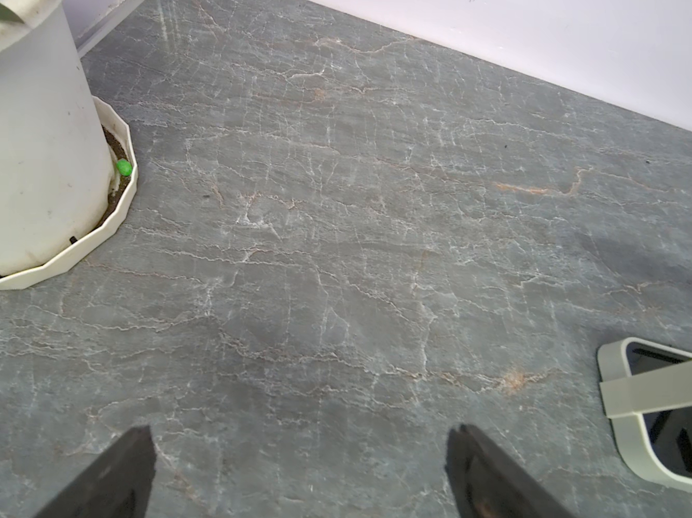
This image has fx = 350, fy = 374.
> How much farther forward along the tool axis is the holder near (681, 390) than the fingertips?
76 mm
> The holder near (681, 390): left or right of the hand?
Right
